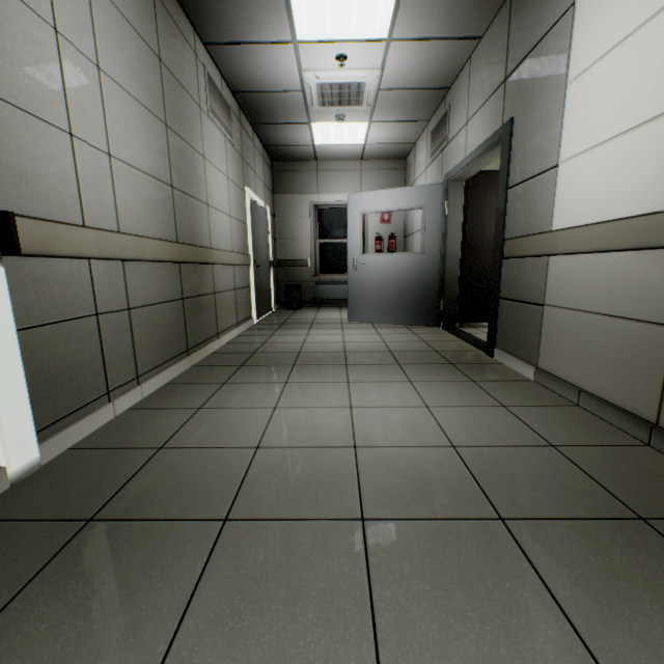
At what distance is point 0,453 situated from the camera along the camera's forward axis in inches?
54.7

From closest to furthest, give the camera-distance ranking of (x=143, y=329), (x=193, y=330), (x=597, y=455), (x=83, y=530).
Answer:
(x=83, y=530) < (x=597, y=455) < (x=143, y=329) < (x=193, y=330)

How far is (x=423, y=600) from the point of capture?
2.99ft

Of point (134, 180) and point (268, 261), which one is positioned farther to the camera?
point (268, 261)

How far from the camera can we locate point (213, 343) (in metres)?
3.76

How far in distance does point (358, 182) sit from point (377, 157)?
2.09ft

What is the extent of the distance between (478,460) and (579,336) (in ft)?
4.08

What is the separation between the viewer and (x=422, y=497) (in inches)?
51.9

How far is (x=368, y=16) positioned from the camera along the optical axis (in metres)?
3.20

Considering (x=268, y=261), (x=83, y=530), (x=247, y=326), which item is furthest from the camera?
(x=268, y=261)

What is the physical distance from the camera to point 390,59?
3.87m

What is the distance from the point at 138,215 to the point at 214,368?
55.4 inches

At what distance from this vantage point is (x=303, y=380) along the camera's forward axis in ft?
8.98

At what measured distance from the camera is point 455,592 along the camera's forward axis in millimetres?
929

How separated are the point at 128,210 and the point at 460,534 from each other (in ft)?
8.66

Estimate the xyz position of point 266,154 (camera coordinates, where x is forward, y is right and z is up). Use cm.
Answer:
(685, -136, 367)

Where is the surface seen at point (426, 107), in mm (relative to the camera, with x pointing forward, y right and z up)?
(5027, 1438, 3401)

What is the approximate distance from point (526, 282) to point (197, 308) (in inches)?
121

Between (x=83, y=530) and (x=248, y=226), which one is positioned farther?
(x=248, y=226)

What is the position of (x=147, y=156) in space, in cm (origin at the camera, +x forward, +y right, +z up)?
(252, -140, 133)

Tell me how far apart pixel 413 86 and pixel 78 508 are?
5.49 m

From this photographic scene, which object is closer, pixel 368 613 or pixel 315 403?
pixel 368 613

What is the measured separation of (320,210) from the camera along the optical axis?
7.84 m
